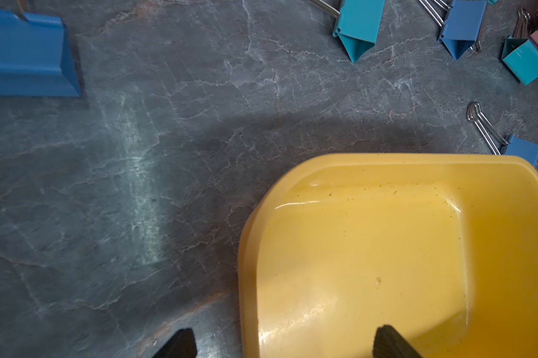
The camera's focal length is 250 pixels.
Robot, is the blue clip at x=1, y=54 under 0.07 meters from your finger tips? No
